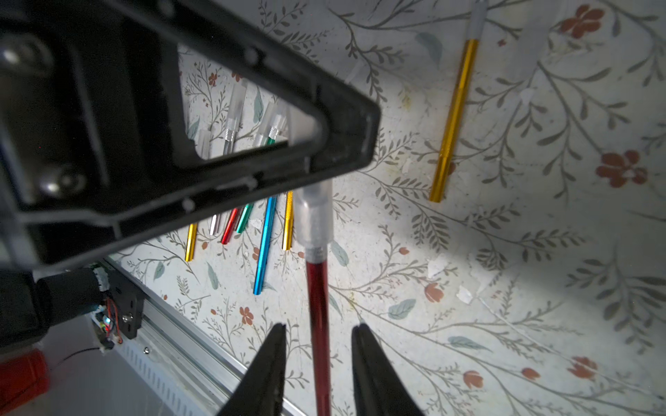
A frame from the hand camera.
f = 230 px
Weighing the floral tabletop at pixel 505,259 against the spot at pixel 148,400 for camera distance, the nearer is the floral tabletop at pixel 505,259.
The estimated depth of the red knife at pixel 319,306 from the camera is 8 cm.
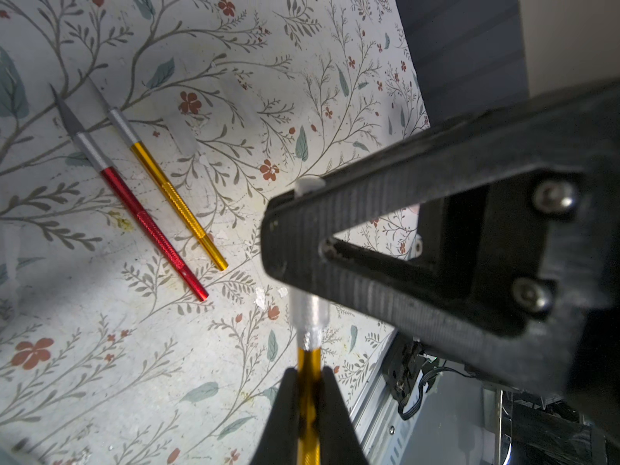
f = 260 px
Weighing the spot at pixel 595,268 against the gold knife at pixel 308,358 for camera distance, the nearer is the spot at pixel 595,268.
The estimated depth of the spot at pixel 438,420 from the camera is 42 cm.
